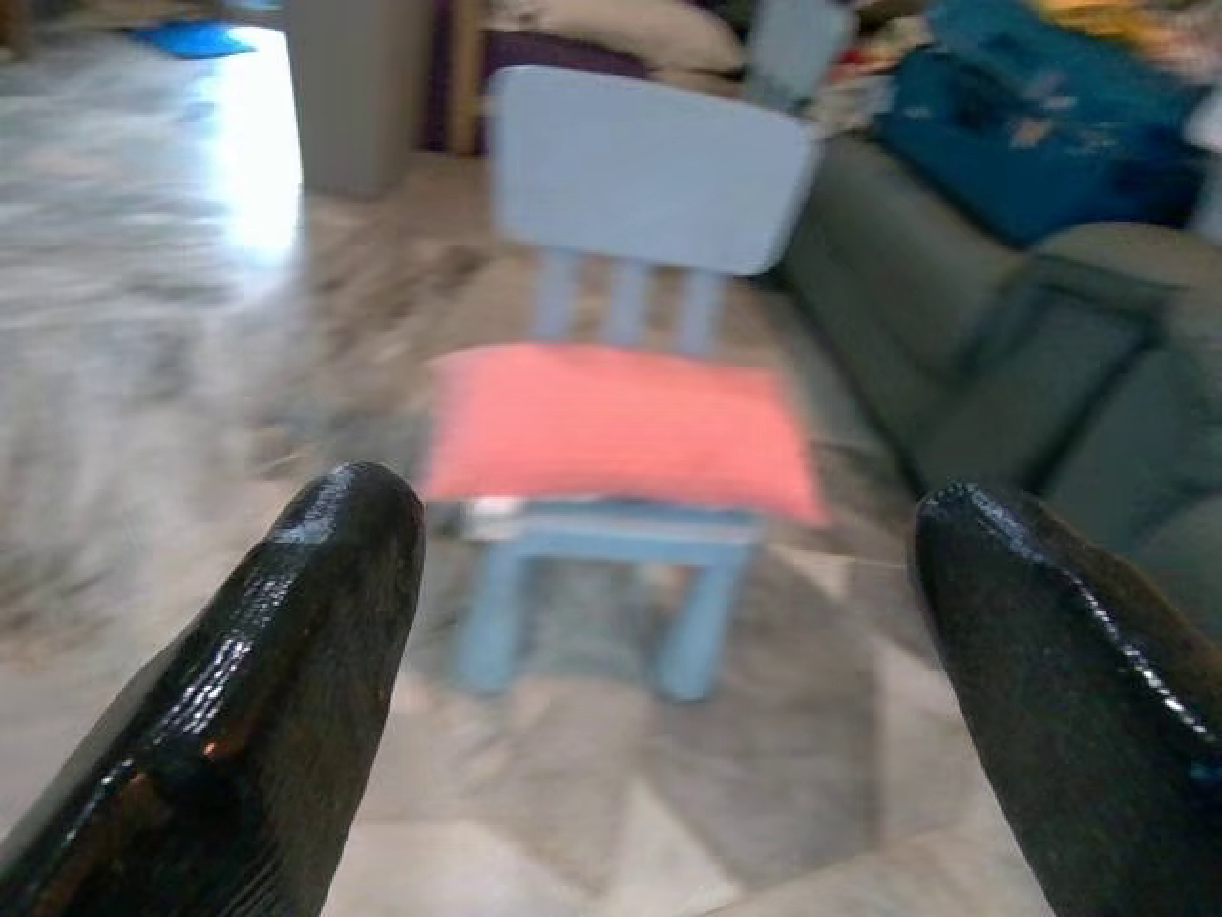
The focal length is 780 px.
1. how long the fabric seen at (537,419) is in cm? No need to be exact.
At full length, the fabric seen at (537,419) measures close to 41 cm.
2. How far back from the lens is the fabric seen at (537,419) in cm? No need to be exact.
The depth of the fabric seen at (537,419) is 83 cm.
